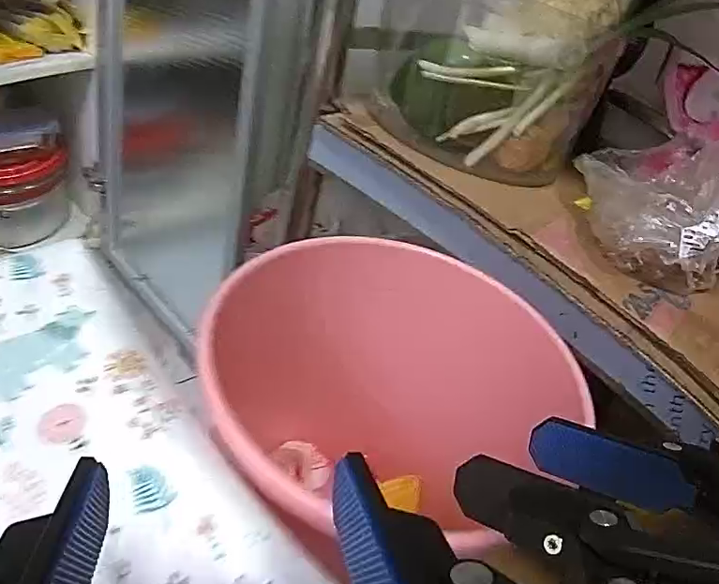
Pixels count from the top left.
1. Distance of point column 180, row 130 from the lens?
69.9cm
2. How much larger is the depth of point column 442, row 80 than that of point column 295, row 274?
5.8cm
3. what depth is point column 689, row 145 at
44.3cm
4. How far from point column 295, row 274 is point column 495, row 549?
20.7cm
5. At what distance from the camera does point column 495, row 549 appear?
23.2cm
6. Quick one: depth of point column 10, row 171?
83.1cm
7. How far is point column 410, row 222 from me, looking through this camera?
46.8cm
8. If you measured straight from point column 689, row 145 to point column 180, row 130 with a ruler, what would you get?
58.7cm
